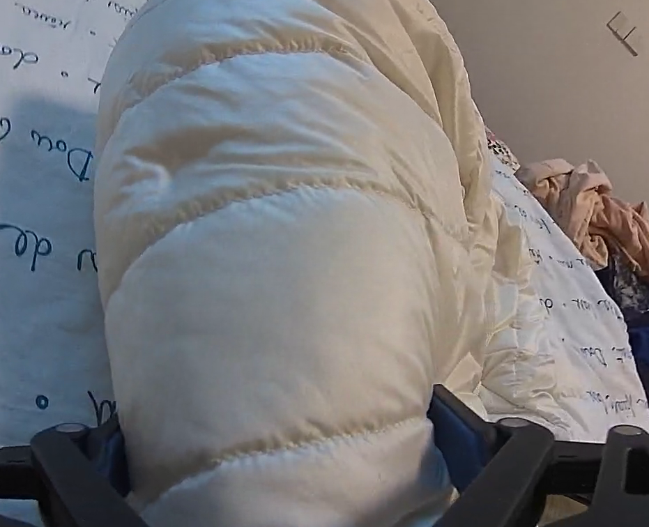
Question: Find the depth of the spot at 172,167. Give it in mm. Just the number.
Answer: 133

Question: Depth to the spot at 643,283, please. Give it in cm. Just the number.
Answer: 94.9

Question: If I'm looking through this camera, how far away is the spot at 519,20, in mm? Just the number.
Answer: 1728

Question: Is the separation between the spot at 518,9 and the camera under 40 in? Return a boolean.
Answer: False

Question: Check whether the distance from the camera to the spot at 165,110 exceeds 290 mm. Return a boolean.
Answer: False

